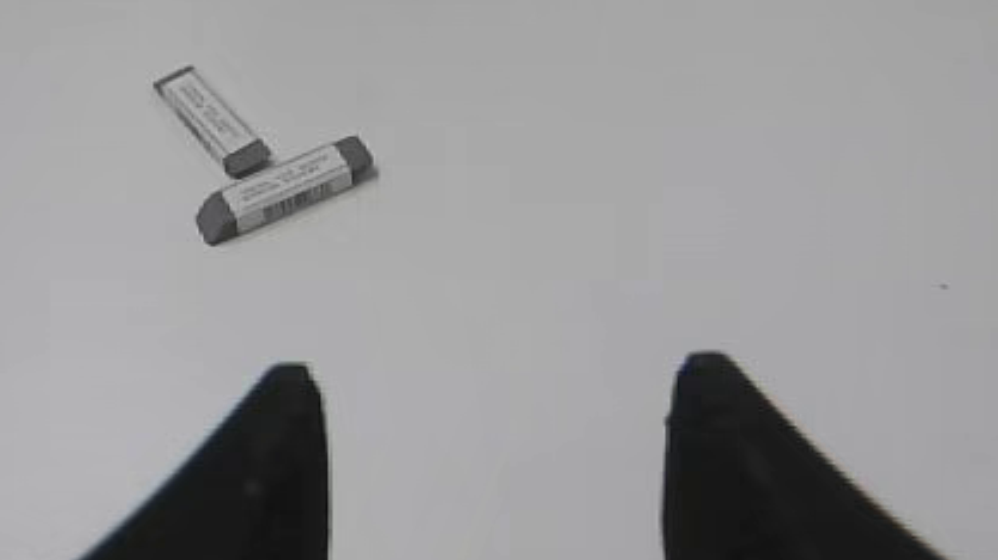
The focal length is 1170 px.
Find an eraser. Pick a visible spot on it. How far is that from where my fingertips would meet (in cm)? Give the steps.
Where the fingertips would meet: at (503, 443), depth ≈ 12.1 cm
Eraser: at (309, 180), depth ≈ 41.6 cm
Forward = object depth - fingertip depth = 41.6 - 12.1 = 29.5 cm
Right of the fingertips ≈ -7.2 cm
Down from the fingertips ≈ -3.1 cm
Distance = sqrt(forward^2 + right^2 + down^2) = sqrt(29.5^2 + (-7.2)^2 + (-3.1)^2) = 30.5 cm
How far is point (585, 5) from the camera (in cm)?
49.1
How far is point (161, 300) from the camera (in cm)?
39.5
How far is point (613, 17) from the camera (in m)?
0.486
